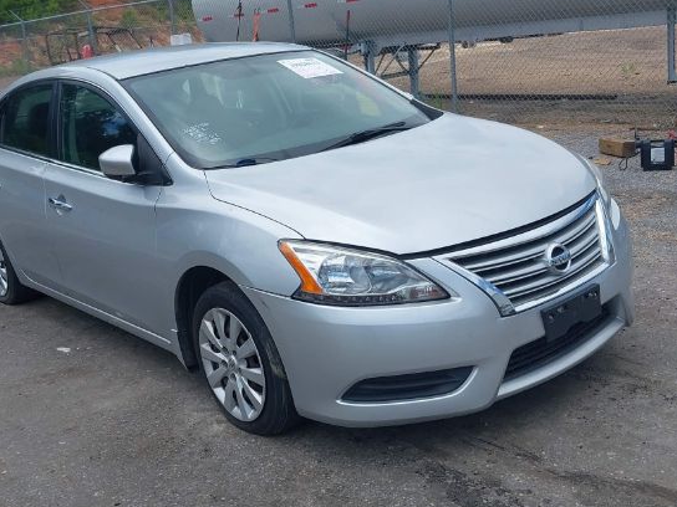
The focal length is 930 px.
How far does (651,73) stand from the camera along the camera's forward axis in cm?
1712

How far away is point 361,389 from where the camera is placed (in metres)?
3.71

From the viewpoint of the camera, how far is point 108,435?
4.41 meters

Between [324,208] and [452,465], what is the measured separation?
3.80 feet

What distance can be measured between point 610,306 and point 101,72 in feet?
9.62

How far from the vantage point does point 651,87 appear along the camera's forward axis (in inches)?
604

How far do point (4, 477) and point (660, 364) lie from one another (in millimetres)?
3088

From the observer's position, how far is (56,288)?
5584 mm

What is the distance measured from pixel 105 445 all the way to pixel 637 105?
438 inches

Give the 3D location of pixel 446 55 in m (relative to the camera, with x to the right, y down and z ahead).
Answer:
(3.20, -5.92, 27.96)

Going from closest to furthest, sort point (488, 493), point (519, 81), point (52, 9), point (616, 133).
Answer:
point (488, 493), point (616, 133), point (519, 81), point (52, 9)

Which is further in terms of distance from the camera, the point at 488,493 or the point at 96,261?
the point at 96,261

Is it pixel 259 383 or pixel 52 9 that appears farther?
pixel 52 9

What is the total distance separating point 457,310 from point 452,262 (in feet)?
0.61

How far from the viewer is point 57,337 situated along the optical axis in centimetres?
586

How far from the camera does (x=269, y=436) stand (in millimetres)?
4151

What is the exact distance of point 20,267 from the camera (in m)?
6.04

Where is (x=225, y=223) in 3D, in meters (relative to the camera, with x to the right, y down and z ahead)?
(-0.49, -0.13, 4.02)

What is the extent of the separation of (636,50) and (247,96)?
1887cm

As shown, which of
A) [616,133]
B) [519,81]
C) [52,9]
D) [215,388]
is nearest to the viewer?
[215,388]

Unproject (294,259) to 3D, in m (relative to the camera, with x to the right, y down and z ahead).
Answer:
(-0.18, 0.02, 3.70)

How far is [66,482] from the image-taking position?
3987mm

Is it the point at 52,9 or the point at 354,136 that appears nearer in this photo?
the point at 354,136
